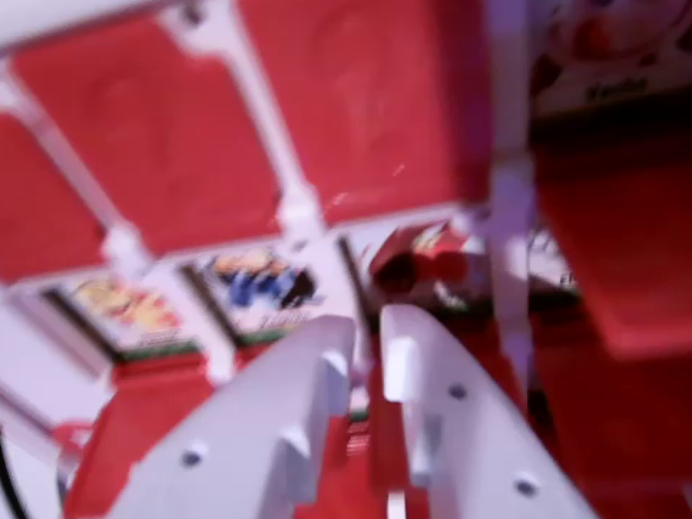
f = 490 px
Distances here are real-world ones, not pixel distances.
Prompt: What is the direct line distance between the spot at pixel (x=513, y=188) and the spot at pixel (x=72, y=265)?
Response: 74mm

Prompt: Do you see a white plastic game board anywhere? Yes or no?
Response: yes

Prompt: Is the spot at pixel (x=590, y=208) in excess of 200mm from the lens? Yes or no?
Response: no

